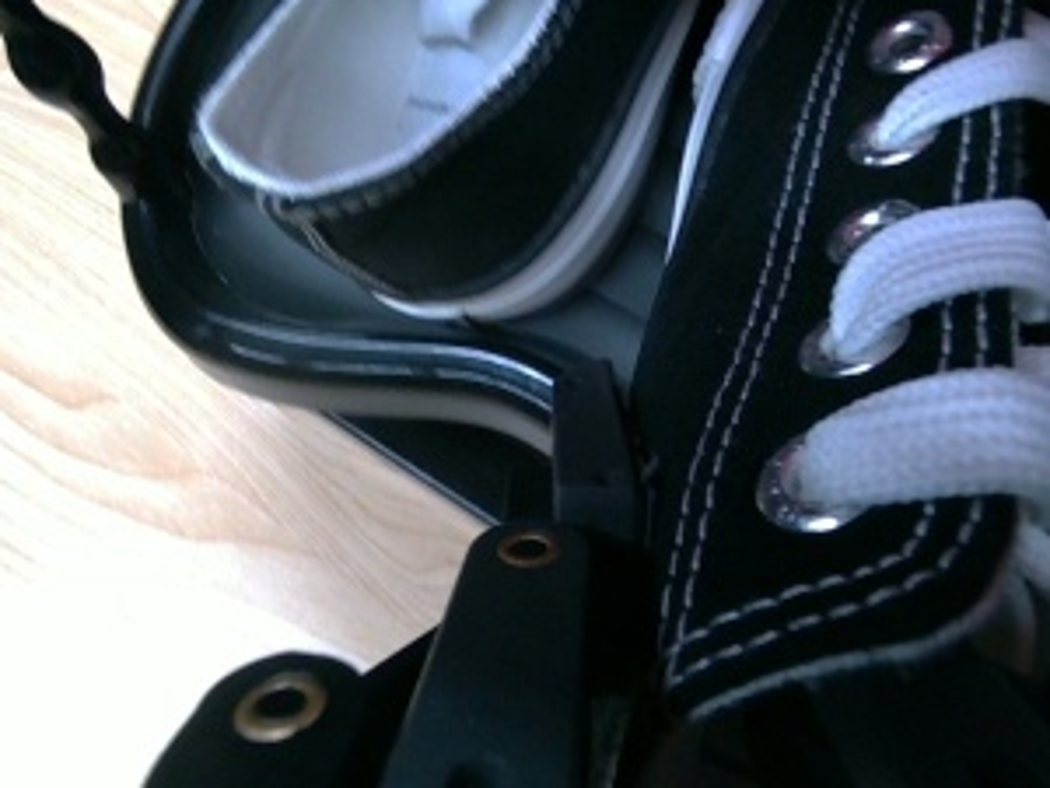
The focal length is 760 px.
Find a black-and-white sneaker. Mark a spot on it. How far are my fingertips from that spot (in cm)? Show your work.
Where the fingertips would meet: pixel (629, 411), depth ≈ 11.2 cm
Black-and-white sneaker: pixel (481, 40), depth ≈ 15.9 cm
Ahead = object depth - fingertip depth = 15.9 - 11.2 = 4.7 cm
Right of the fingertips ≈ -2.7 cm
Down from the fingertips ≈ -7.5 cm
Straight-line distance = sqrt(ahead^2 + right^2 + down^2) = sqrt(4.7^2 + (-2.7)^2 + (-7.5)^2) = 9.3 cm
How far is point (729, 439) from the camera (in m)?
0.075
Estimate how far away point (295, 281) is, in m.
0.192
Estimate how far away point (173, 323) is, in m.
0.183
